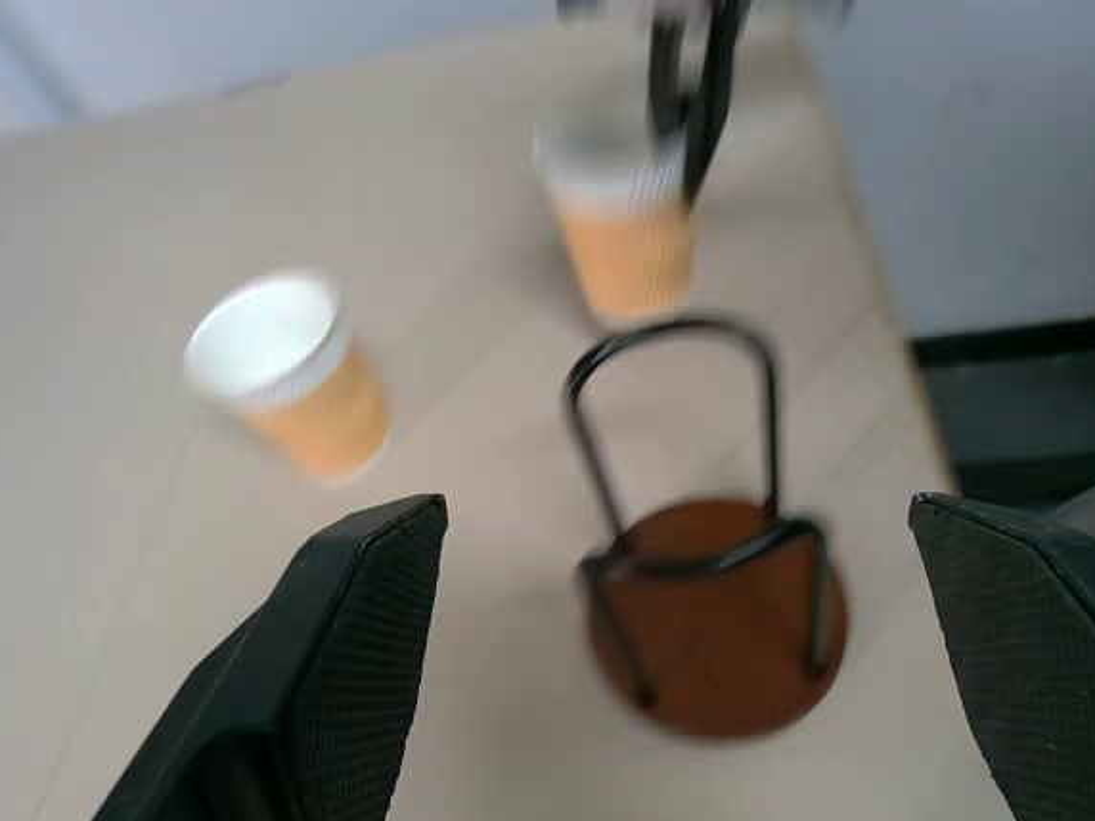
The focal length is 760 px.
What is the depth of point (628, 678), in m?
0.294
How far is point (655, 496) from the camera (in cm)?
34.3
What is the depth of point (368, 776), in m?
0.074
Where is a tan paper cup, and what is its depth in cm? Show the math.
Location: (288, 391)
Opposite edges: (221, 302), (389, 433)
Size in the image = sqrt((389 - 221)^2 + (433 - 302)^2) = 213 px
Physical size ≈ 10.1 cm
Distance from the camera = focal length * physical size / size in the image = 760 * 10.1 / 213 = 36.0 cm
